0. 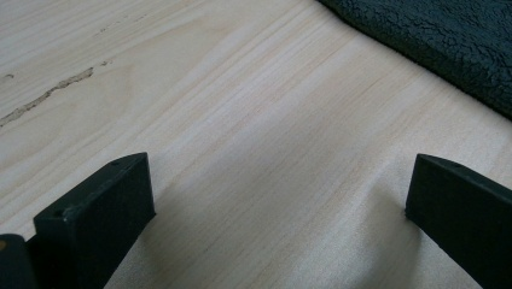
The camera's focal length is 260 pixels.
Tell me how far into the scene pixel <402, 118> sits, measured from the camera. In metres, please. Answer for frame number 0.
0.116m
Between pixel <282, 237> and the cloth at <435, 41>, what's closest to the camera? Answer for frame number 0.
pixel <282, 237>
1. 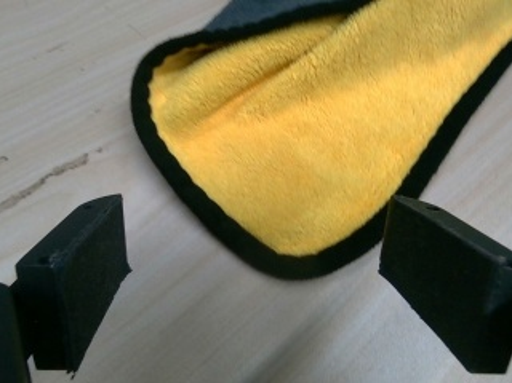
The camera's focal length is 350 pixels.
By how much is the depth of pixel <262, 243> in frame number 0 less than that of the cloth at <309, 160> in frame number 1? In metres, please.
0.073m
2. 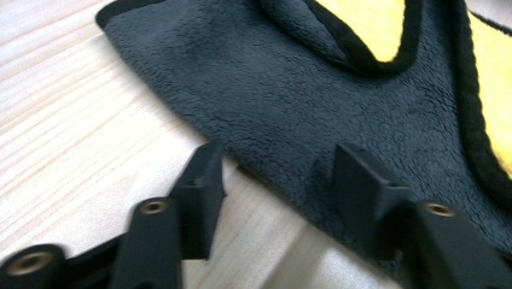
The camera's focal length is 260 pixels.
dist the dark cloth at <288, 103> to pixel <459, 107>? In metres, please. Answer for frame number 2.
0.084m
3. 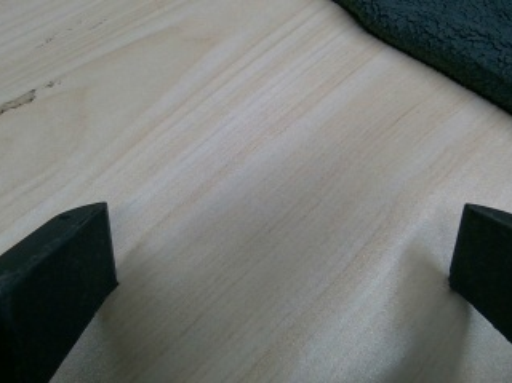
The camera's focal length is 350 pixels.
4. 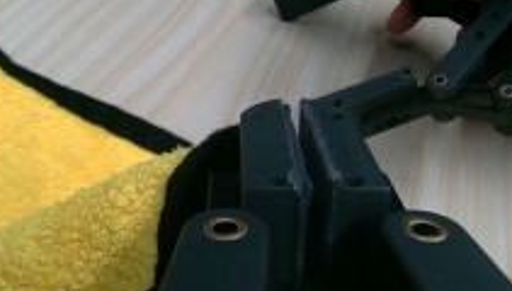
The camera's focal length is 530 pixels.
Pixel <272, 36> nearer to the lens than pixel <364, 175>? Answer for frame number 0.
no
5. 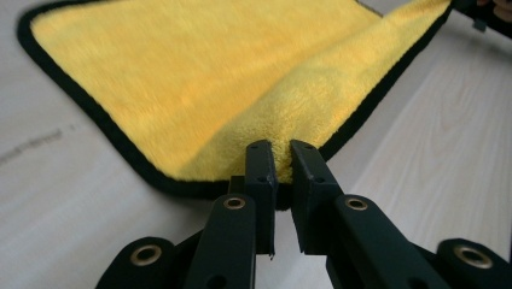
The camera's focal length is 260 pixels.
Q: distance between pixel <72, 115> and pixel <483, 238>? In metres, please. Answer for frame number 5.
0.293m
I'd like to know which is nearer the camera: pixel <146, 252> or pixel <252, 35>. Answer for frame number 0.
pixel <146, 252>
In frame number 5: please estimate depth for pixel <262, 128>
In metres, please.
0.127m
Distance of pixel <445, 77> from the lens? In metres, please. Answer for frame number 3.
0.134m
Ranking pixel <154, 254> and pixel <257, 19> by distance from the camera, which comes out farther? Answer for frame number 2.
pixel <257, 19>
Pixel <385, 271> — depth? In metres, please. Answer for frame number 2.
0.086m
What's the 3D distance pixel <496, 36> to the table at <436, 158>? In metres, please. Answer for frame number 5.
0.367m
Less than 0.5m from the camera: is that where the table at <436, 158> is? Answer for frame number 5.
yes
